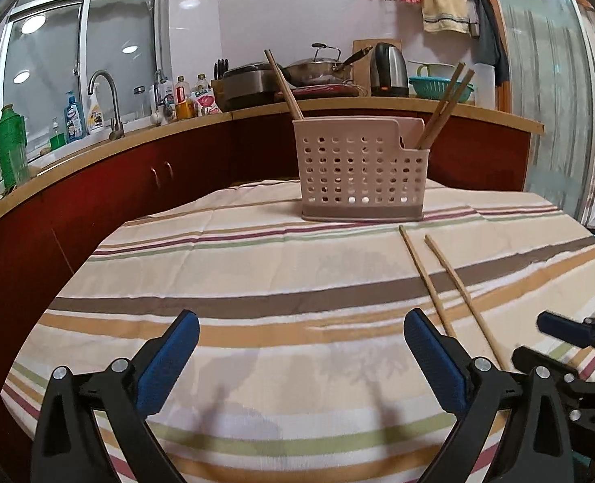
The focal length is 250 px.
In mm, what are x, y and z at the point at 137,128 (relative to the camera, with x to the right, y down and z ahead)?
(-868, -610, 1043)

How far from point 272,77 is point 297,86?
0.505 ft

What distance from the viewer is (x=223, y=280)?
26.6 cm

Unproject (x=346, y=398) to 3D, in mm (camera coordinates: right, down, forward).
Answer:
(33, 106, 142)

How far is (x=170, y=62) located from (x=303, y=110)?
1.068 m

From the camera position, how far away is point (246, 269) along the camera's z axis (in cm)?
28.1

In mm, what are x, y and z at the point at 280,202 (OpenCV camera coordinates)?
(-29, -68, 439)

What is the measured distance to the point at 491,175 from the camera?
0.573m

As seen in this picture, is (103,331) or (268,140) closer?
(103,331)

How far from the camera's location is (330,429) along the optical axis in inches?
4.88

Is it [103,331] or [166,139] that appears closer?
[103,331]

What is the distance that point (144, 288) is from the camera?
0.860ft

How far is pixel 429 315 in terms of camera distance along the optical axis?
19.3 centimetres

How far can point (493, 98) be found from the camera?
0.659 m

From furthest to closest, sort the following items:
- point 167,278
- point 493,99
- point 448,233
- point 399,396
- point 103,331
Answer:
point 493,99 → point 448,233 → point 167,278 → point 103,331 → point 399,396

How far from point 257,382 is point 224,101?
1.257 m

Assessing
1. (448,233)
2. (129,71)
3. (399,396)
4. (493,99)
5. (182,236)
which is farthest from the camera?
(129,71)

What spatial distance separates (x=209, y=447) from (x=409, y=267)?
250mm

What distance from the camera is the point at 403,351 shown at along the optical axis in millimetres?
168

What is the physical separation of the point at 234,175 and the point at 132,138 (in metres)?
0.499

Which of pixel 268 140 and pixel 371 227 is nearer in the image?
pixel 371 227

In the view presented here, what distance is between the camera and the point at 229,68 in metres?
1.405

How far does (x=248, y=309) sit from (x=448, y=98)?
324 mm
